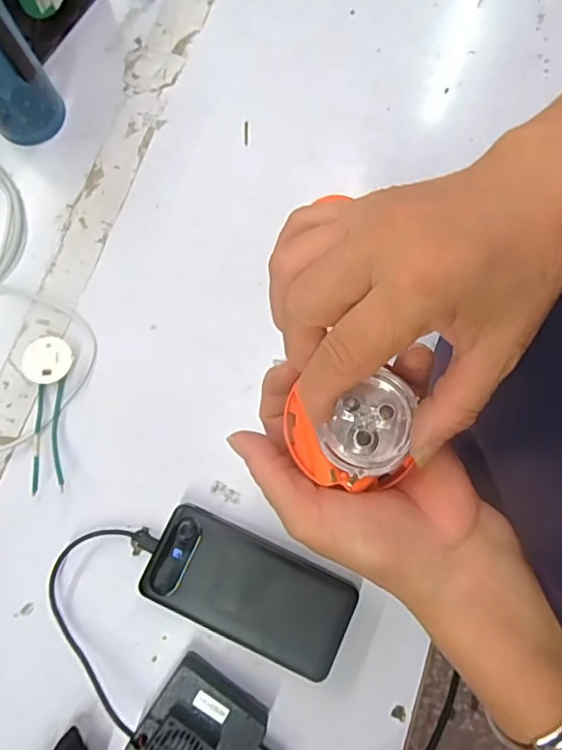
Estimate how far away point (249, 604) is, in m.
0.412
